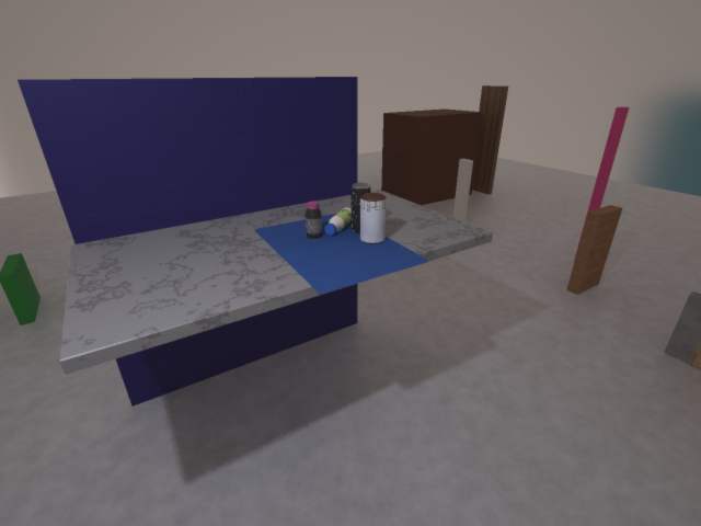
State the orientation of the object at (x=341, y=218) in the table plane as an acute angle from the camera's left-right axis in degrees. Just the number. 69
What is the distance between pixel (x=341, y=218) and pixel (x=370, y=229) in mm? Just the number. 126
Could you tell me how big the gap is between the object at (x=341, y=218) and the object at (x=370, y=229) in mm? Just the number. 64
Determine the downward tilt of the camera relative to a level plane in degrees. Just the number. 26
